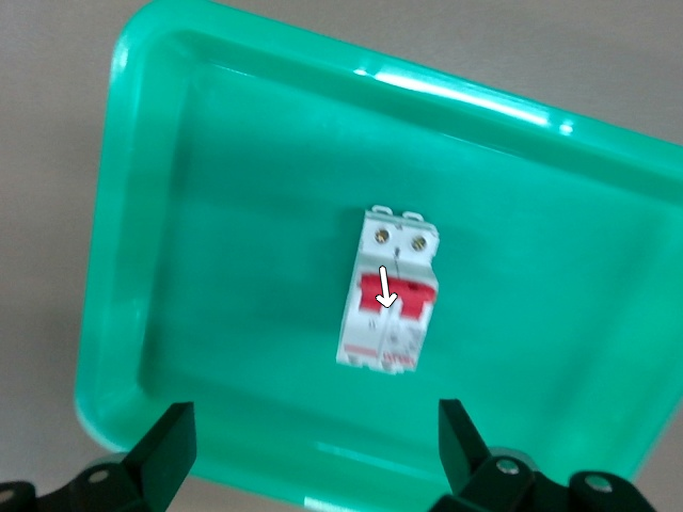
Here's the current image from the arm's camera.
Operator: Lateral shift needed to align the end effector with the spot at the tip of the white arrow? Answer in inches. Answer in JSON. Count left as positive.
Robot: {"left_in": -1.2}
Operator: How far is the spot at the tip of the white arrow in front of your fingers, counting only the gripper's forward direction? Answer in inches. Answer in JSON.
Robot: {"answer_in": 0.6}
